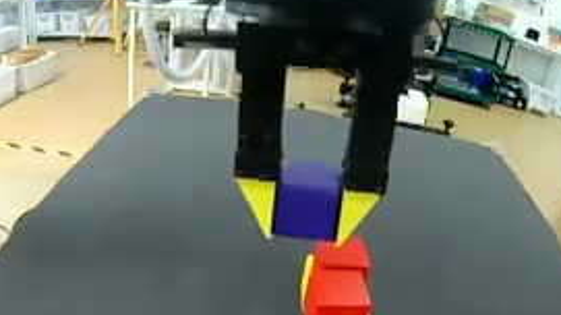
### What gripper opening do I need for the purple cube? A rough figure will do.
3 cm

